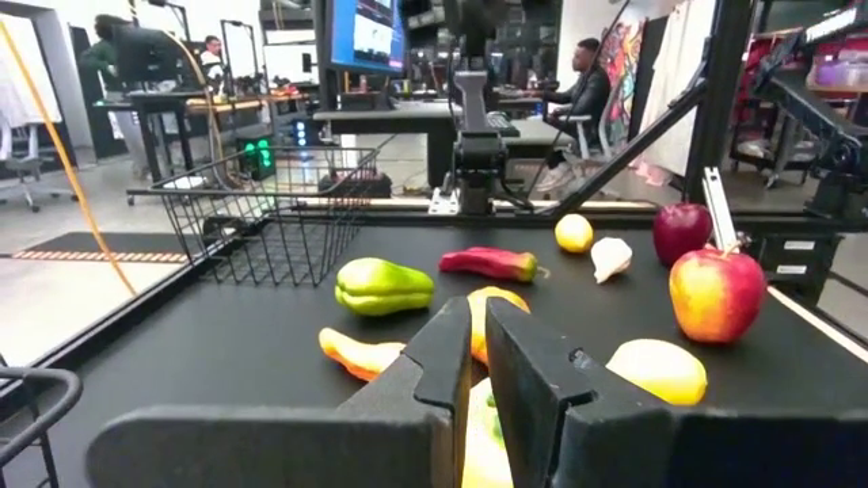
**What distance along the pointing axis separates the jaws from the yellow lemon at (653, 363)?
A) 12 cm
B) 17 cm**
B

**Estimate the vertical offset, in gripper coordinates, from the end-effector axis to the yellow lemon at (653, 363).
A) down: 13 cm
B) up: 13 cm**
A

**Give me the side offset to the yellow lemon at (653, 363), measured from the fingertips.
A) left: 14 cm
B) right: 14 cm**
B

